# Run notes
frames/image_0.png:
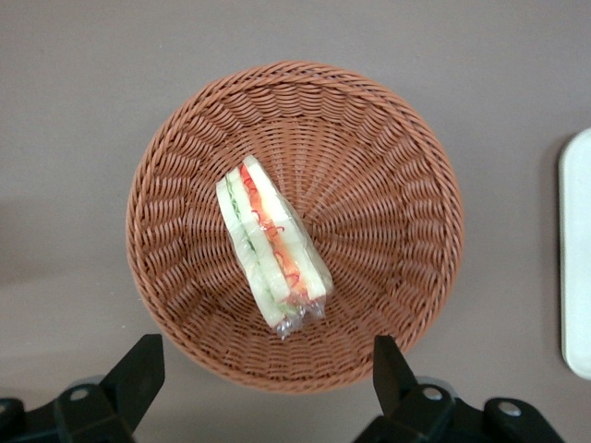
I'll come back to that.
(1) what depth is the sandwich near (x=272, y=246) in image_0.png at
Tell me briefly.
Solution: The depth is 264 mm.
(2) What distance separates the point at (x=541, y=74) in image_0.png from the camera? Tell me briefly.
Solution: 340 mm from the camera.
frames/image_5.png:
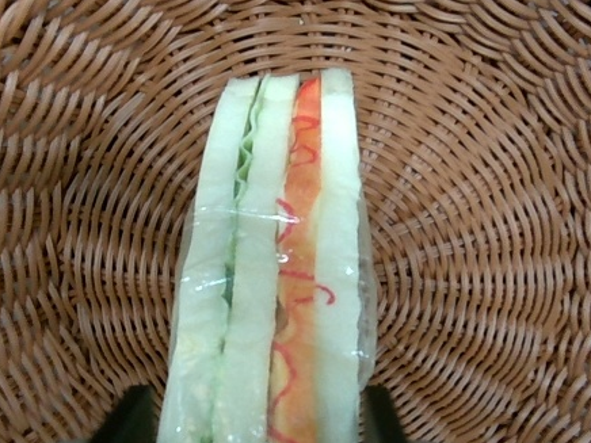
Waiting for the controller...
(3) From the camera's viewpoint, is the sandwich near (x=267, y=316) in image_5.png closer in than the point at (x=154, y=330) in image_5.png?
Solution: Yes
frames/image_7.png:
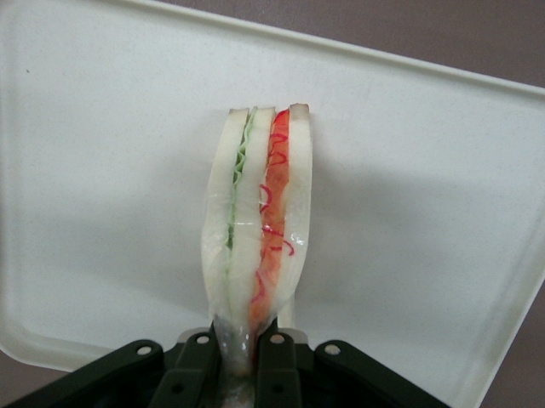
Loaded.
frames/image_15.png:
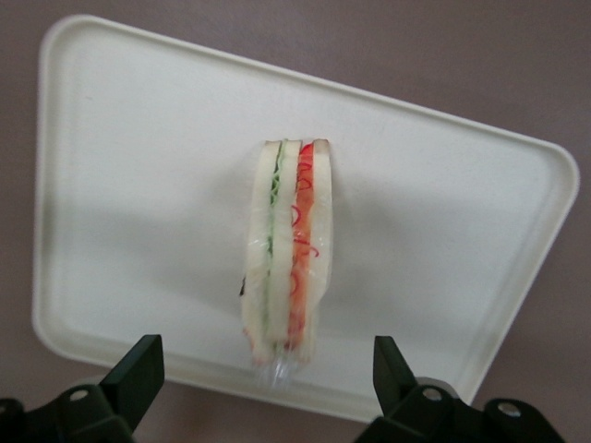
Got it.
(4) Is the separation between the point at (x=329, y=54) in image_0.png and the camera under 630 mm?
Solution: Yes
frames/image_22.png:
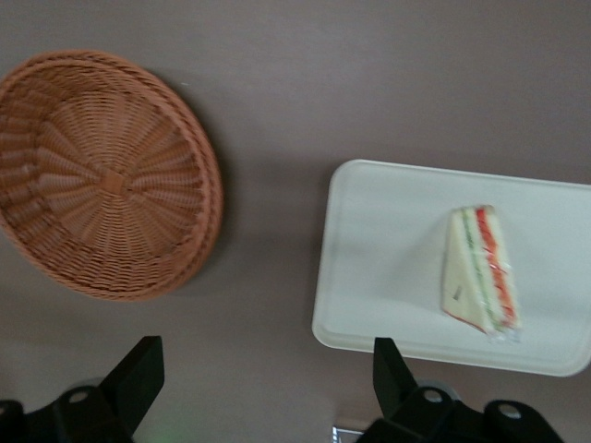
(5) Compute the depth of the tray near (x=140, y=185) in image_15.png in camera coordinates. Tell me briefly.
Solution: About 265 mm from the camera.
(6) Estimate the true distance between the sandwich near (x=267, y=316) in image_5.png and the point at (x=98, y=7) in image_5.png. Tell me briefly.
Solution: Roughly 121 mm in a straight line.
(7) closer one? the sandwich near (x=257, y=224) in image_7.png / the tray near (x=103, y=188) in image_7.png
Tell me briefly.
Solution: The sandwich is closest.
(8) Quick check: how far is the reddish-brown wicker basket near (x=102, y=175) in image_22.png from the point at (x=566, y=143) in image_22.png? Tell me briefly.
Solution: Around 552 mm.
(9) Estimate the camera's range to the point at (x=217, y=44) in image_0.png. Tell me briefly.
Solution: It's about 333 mm away.
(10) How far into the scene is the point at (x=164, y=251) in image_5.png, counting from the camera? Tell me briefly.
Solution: Its depth is about 222 mm.
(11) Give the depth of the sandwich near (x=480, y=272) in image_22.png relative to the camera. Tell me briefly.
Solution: Roughly 399 mm from the viewpoint.
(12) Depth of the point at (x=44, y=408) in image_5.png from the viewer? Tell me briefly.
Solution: I'd say 214 mm.
